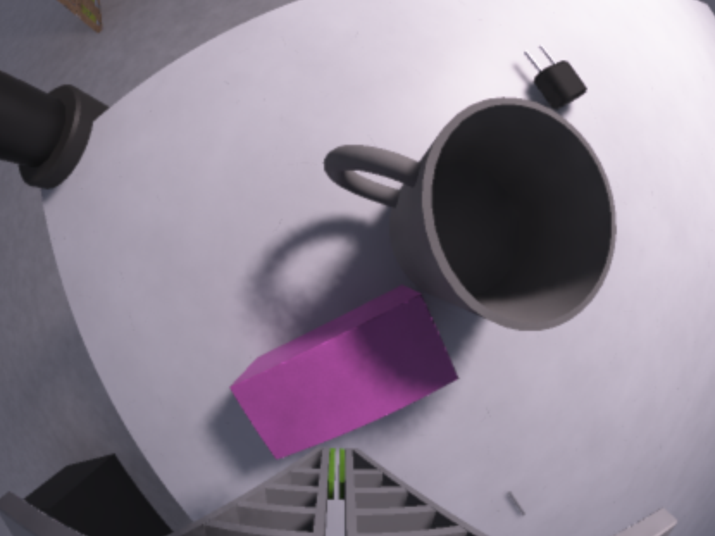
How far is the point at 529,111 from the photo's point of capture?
0.328 feet

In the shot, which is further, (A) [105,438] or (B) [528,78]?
(A) [105,438]

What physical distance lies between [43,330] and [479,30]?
5.552 feet

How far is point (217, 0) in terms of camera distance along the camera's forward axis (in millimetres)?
896

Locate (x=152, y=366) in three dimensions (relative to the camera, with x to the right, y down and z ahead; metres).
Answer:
(-0.139, 0.065, 0.179)

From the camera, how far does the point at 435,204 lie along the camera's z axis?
17.7cm

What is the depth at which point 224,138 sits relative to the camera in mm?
177

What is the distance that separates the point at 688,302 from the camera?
19.0cm

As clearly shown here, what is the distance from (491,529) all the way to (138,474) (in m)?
1.44

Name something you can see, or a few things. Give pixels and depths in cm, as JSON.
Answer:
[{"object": "block", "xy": [345, 373], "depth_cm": 13.2}, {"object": "plug", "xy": [557, 81], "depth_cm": 16.0}, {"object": "mug", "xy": [497, 212], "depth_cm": 17.8}]

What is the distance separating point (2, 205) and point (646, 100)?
219.0 centimetres

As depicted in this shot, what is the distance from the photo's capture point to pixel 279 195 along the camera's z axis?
0.586ft

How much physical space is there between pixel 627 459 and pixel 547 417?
0.483ft

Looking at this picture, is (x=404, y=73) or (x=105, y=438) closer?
(x=404, y=73)

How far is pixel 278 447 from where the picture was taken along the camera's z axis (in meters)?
0.13

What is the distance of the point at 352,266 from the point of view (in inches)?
7.11

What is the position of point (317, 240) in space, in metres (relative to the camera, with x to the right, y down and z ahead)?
(-0.022, -0.016, 0.180)
